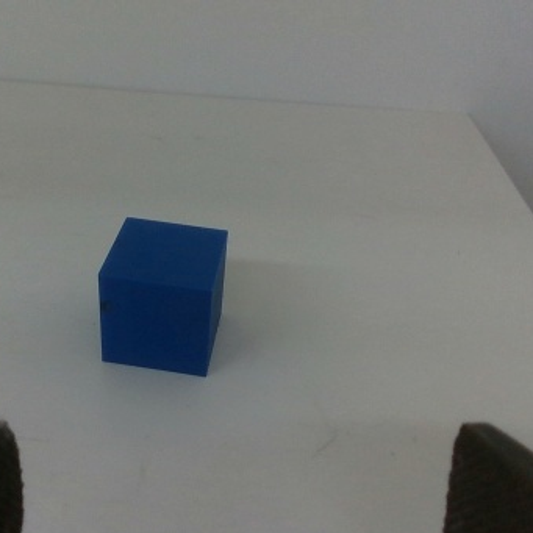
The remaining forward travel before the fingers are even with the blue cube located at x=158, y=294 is 18 centimeters.
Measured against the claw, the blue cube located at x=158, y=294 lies left.
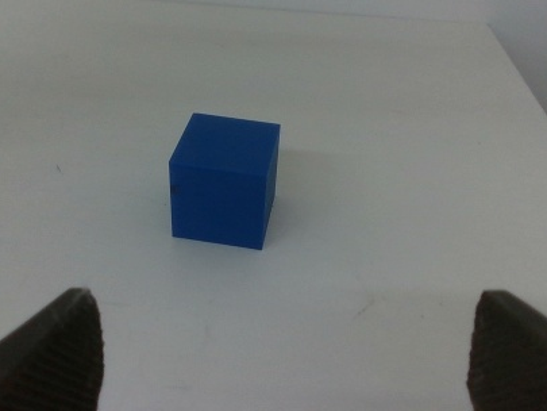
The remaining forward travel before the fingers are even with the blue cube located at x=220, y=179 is 18 centimeters.
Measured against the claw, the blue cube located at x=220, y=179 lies left.
